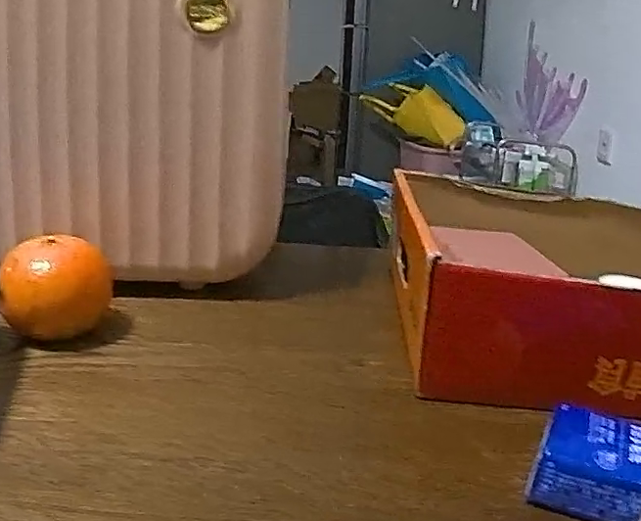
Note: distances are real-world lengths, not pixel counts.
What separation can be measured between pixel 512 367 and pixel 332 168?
329.8 cm

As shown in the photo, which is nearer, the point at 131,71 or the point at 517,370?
the point at 517,370

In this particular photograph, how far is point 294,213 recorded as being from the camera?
1.248 metres

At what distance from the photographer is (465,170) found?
235.5cm

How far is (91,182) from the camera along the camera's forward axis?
0.420 m

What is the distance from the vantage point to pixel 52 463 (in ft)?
0.882

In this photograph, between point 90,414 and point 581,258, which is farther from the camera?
point 581,258

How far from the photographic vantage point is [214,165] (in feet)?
1.394

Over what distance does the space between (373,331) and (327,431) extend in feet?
0.405

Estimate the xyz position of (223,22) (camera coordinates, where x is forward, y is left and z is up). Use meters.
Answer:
(0.400, 0.051, 0.137)

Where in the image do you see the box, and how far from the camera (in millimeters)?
[528,335], 336 millimeters

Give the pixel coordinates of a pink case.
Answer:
(49, 100)

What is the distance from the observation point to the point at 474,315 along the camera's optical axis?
0.334 metres

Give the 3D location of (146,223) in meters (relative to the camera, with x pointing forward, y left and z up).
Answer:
(0.431, 0.103, 0.023)

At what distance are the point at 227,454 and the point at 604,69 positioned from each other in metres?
1.893

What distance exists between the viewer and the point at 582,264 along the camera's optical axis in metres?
0.556

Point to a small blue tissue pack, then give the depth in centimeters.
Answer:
[621, 477], 25.3 centimeters

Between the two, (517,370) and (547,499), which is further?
(517,370)

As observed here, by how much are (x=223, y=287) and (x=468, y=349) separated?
196 millimetres

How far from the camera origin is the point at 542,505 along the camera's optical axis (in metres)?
0.273
